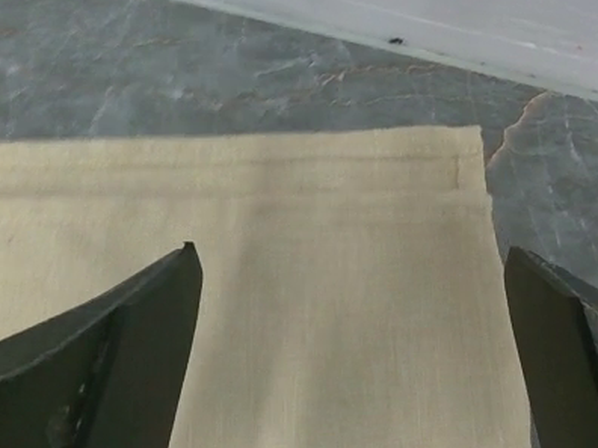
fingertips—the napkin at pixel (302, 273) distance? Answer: 50 millimetres
